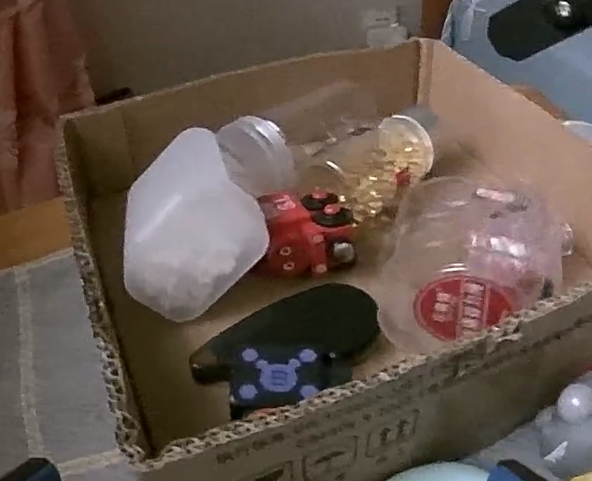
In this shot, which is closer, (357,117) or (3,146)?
(357,117)

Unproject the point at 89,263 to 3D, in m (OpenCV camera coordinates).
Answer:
(-0.082, 0.008, 0.251)

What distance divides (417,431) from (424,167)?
0.590 feet

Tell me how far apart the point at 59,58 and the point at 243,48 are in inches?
18.15

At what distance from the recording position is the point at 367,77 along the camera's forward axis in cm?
42.0

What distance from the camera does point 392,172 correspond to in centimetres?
35.3

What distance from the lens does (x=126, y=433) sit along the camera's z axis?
18.3cm

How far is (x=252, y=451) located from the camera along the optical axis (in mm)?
189

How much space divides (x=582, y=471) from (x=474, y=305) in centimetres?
7.8

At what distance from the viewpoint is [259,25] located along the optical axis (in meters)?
1.217

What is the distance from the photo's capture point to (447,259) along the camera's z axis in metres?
0.260

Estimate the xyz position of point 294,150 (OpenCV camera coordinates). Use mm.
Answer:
(-1, -48, 344)

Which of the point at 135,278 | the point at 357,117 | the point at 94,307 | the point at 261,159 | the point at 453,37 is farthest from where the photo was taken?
the point at 453,37

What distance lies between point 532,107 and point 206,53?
38.01 inches

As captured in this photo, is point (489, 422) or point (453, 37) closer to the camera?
point (489, 422)

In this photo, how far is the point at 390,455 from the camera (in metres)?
0.227

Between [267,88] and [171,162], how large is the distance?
4.44 inches

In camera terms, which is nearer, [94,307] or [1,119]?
[94,307]

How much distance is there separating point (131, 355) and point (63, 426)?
0.046m

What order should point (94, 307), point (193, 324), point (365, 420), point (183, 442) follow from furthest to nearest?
point (193, 324), point (94, 307), point (365, 420), point (183, 442)

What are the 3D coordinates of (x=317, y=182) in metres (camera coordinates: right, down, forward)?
(0.011, -0.030, 0.340)

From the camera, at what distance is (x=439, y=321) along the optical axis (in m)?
0.258

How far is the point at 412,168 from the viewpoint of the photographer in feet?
1.184
